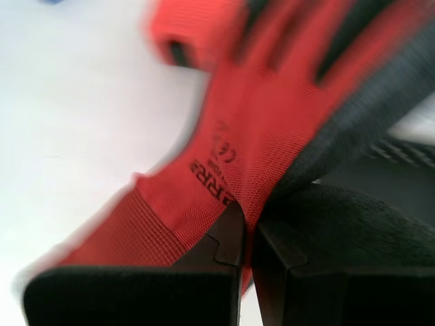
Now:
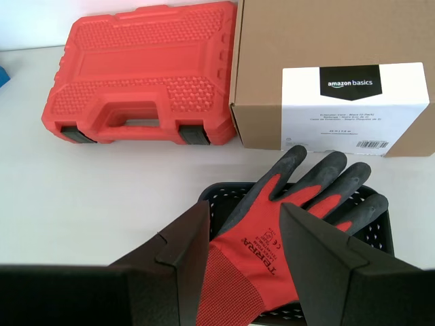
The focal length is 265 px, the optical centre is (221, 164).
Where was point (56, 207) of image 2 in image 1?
[133, 117]
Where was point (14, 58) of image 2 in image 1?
out of view
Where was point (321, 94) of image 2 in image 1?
out of view
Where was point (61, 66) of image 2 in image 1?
out of view
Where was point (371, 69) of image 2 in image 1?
out of view
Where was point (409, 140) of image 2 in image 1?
out of view
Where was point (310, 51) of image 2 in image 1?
out of view
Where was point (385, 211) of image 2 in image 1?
out of view
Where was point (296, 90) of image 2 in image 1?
out of view
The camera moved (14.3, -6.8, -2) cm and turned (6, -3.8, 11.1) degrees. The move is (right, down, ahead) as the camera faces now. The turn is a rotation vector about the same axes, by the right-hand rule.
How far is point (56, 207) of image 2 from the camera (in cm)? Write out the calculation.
In image 1: (133, 117)
Lens distortion: small
With the camera's turn undone = (133, 117) rotated by (-6, 3.8, -11.1) degrees = (148, 161)
Parallax in x = 148 - 56 = 92 px
Pixels from centre = 148 - 221 = -73 px
Depth = (focal length × move right - pixels from centre × move ahead) / parallax = (265 × 14.3 - (-73) × (-2)) / 92 = (3789.5 - 146) / 92 = 3643.5 / 92 = 39.6 cm
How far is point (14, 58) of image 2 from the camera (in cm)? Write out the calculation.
In image 1: out of view, so can't triangulate
Depth ≈ 51.1 cm
